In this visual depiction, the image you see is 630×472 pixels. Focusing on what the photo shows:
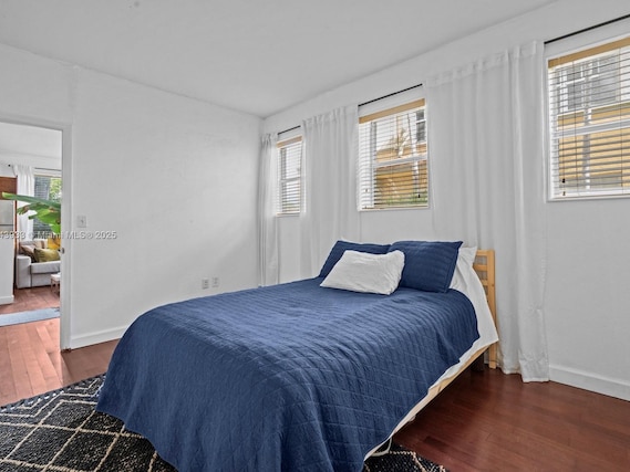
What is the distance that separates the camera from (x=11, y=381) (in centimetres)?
250

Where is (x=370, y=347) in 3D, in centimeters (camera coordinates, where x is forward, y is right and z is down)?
(145, 24, 48)

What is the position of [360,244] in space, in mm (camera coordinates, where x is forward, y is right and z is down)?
(3087, 417, 81)

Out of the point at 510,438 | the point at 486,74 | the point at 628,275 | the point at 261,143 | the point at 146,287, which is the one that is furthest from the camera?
the point at 261,143

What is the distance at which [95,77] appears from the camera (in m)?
3.38

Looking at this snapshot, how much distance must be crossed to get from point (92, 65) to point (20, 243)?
521 cm

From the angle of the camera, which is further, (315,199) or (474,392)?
(315,199)

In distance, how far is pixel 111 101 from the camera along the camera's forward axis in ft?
11.4

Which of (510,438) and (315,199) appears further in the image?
(315,199)

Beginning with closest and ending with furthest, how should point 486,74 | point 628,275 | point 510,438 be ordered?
1. point 510,438
2. point 628,275
3. point 486,74

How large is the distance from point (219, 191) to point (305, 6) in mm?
2511

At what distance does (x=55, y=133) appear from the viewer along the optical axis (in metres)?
5.14

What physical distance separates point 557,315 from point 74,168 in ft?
13.8

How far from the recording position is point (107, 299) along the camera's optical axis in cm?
349

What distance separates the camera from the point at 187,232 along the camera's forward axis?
4.06m

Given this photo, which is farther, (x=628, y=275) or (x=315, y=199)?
(x=315, y=199)

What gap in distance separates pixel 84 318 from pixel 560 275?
159 inches

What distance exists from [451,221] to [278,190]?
8.22ft

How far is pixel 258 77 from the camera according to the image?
11.5ft

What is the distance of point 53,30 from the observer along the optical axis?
8.83 ft

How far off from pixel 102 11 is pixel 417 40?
2.35 metres

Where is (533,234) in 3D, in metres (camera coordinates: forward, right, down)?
(2.34, 1.54, -0.01)

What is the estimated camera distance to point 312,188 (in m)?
3.97
